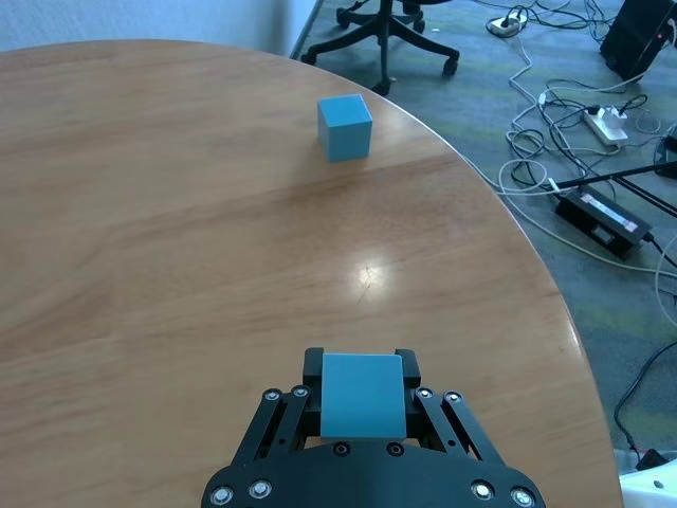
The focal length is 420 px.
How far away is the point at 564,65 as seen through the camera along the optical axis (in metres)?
1.74

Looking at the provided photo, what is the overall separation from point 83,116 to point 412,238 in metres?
0.26

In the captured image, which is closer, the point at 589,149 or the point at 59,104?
the point at 59,104

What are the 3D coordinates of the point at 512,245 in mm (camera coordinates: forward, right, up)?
(248, 107, 8)

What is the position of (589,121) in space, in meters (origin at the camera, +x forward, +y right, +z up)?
(1.496, 0.931, 0.499)

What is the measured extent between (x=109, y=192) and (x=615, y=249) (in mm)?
1291

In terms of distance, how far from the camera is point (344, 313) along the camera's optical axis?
0.723 ft

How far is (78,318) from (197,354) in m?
0.07

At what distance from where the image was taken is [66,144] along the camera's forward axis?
0.964 feet

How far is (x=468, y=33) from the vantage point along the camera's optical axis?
189.0 centimetres

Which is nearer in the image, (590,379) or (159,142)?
(590,379)

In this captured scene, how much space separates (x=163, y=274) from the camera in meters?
0.23

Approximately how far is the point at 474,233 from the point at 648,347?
1.05 m

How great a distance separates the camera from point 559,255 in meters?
1.16

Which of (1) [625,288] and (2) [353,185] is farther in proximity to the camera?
(1) [625,288]

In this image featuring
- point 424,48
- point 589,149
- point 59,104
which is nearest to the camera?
point 59,104

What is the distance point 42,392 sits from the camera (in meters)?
0.19

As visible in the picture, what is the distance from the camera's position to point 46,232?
9.79 inches

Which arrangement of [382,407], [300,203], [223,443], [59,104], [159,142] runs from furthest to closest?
1. [59,104]
2. [159,142]
3. [300,203]
4. [223,443]
5. [382,407]

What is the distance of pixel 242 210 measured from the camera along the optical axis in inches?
10.27

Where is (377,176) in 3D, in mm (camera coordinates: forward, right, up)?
(280, 29, 55)

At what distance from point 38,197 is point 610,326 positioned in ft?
3.93

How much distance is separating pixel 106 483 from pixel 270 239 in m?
0.14
